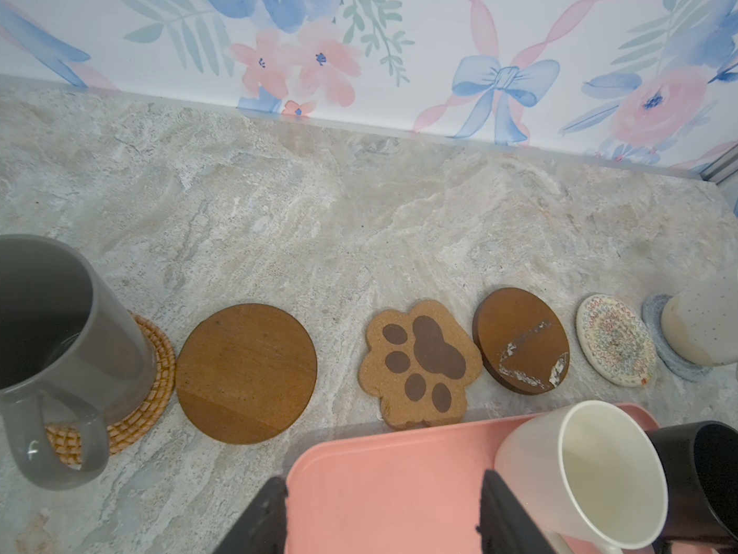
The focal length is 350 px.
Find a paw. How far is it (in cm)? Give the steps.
Pixel: (422, 363)
Endpoints: (358, 373), (480, 356)
Apparent size = sqrt((480 - 358)^2 + (373 - 356)^2) = 123 px
True size: about 12.0 cm
Depth = focal length * true size / apparent size = 350 * 12.0 / 123 = 34.1 cm
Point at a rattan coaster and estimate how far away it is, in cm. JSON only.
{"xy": [136, 424], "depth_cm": 25.4}
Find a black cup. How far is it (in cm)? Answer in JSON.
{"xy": [725, 498], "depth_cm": 27.9}
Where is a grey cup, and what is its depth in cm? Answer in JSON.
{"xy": [11, 335], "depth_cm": 21.2}
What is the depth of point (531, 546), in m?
0.069
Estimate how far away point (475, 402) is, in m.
0.330
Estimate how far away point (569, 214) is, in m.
0.472
